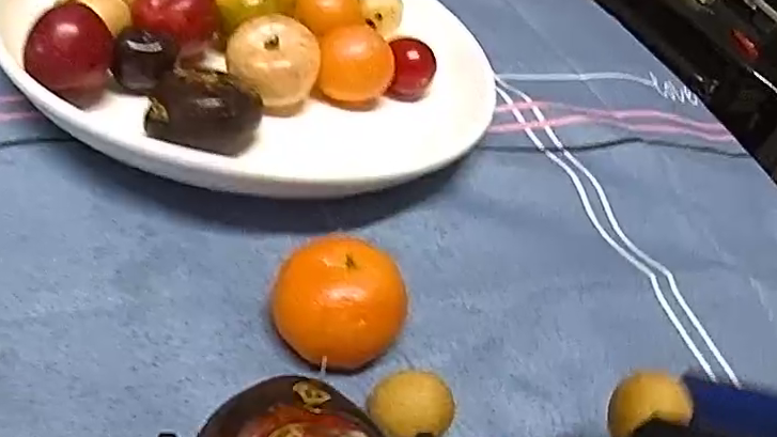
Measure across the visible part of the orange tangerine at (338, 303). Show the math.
Physical span: about 4.5 cm
Edge pixels: (274, 280), (403, 327)
Span in pixels = sqrt((403 - 274)^2 + (327 - 280)^2) = 137 px
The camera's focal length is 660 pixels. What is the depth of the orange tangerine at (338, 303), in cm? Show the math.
Depth = focal length * physical span / span in pixels = 660 * 4.5 / 137 = 21.7 cm
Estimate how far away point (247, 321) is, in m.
0.23
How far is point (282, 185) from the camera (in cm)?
23.7
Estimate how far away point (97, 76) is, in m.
0.25
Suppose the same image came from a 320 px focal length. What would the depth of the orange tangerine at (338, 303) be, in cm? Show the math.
Depth = focal length * physical span / span in pixels = 320 * 4.5 / 137 = 10.5 cm
